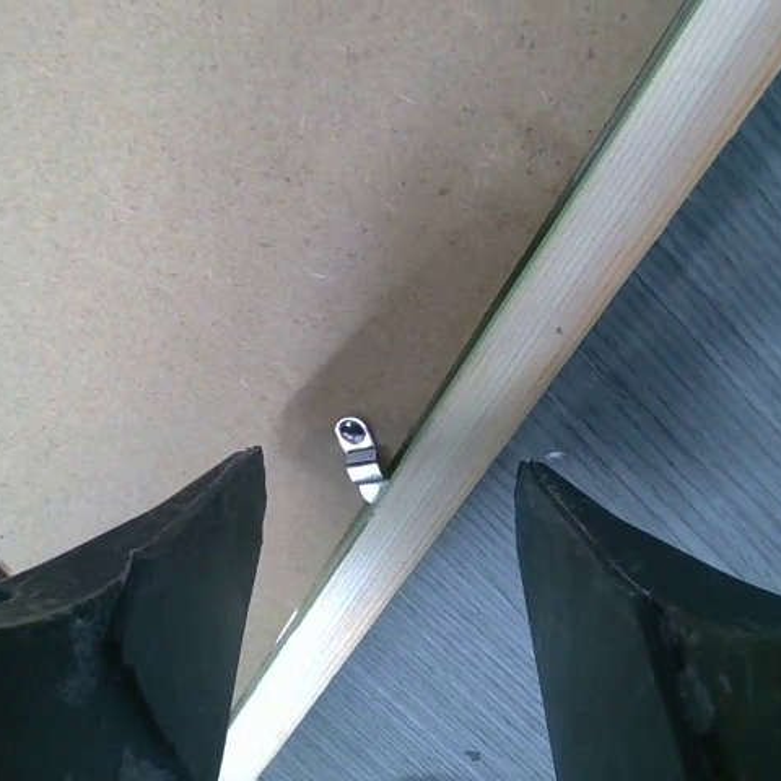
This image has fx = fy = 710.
| fingertip-to-small metal clip at x=352, y=431 distance | 2 cm. |
